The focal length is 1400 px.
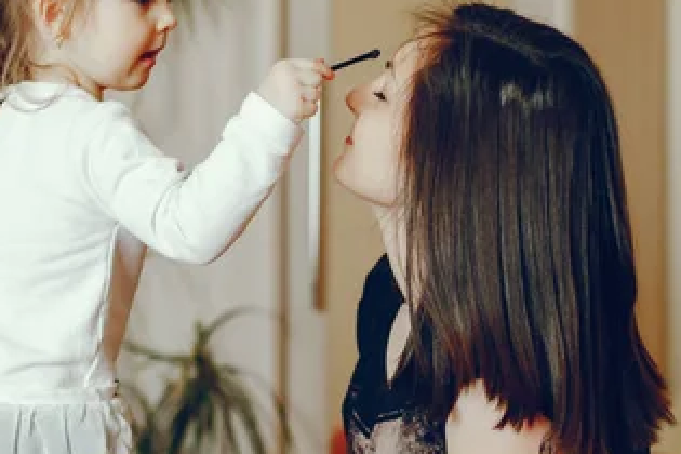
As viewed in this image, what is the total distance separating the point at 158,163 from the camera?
1.37 meters

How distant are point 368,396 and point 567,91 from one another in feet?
1.25

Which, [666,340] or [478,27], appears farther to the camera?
[666,340]

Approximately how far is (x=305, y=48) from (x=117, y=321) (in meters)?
1.46

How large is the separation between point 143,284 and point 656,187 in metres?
1.25

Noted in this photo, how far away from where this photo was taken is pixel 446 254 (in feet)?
4.08

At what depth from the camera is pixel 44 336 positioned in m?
1.45

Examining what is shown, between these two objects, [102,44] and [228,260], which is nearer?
[102,44]

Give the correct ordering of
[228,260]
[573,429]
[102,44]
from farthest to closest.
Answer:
[228,260]
[102,44]
[573,429]

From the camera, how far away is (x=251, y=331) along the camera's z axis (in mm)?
2945

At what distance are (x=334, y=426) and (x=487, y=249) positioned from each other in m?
2.19

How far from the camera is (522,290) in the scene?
48.6 inches

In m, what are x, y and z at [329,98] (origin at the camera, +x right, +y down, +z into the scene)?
(-0.03, -0.32, 3.46)

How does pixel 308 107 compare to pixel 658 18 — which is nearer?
pixel 308 107

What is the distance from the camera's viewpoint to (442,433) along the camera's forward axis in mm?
1345

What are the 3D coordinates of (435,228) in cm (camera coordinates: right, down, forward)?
(8, 0, 125)

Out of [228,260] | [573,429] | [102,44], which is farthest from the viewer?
[228,260]

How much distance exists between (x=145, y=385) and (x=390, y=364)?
1.71 m

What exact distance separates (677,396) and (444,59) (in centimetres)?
230

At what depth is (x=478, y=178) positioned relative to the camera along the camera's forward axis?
4.07ft

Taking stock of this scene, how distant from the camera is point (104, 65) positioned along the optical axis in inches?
59.1

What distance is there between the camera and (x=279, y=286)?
2928 millimetres

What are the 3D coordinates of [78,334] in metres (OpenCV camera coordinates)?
(-0.27, 0.11, 1.45)
